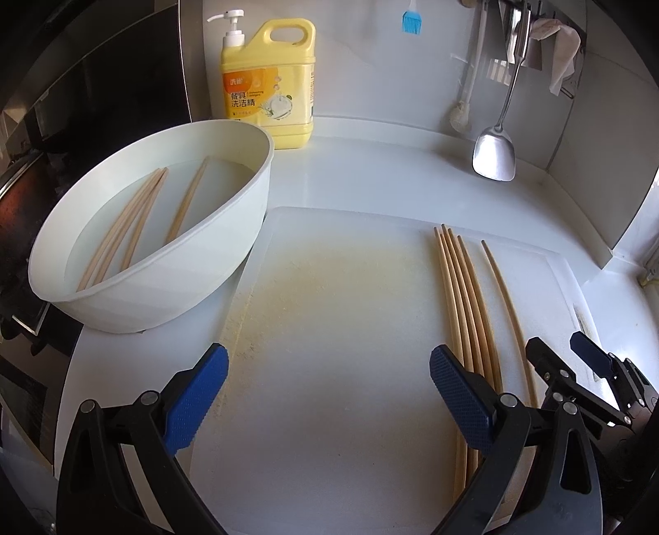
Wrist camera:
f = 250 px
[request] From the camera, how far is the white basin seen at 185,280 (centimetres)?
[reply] ~14.4 centimetres
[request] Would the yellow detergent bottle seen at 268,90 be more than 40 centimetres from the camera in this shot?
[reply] No
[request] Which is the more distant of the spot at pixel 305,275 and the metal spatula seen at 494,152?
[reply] The metal spatula seen at 494,152
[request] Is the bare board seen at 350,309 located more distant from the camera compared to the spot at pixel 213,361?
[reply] Yes
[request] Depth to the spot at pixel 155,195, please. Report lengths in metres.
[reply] ~0.240 metres
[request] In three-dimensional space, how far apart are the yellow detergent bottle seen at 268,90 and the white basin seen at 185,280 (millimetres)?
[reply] ~298 millimetres
